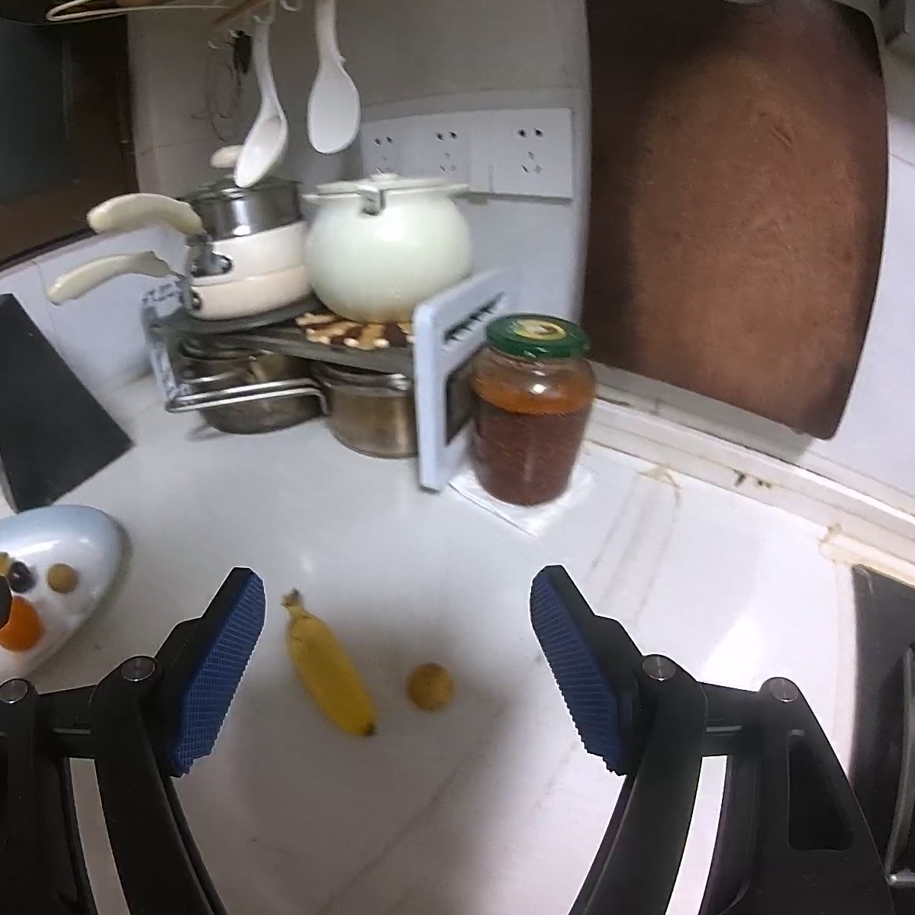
(1) Gust hitting the dark wooden cutting board at (739, 186) on its outward-facing side: would it move right or left in the photo?
Solution: Left
(2) If the photo is rotated 180 degrees, on which side of the banana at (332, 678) does the jar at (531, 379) appear, left or right?
Solution: Left
(3) Suppose the image were accidentally flipped horizontally. Would the banana then show up to the left or right of the jar?
Solution: Right
(4) The jar is smaller than the small round tan fruit at (429, 685) in real life: false or true?
Solution: False
(5) In normalised coordinates running from -1 at the right edge to +1 at the left edge, is the plate at (82, 537)'s horizontal coordinate positive or negative?
Solution: Positive
(6) If someone claimed the small round tan fruit at (429, 685) is smaller than the jar, would they be in error?
Solution: No
